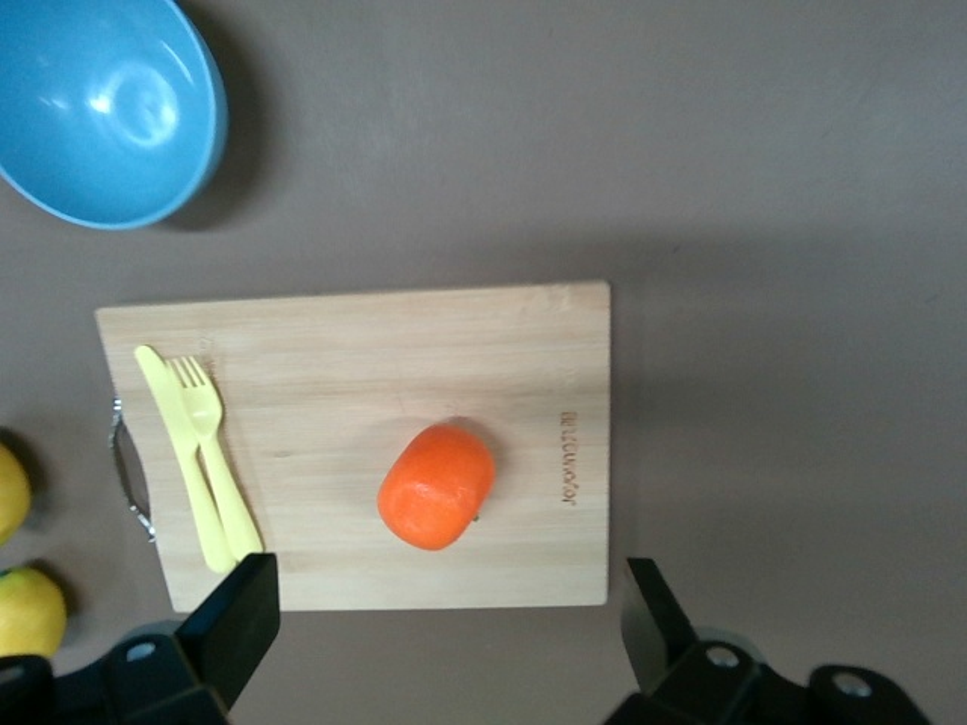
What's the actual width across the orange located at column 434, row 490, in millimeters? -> About 55 mm, judging by the image.
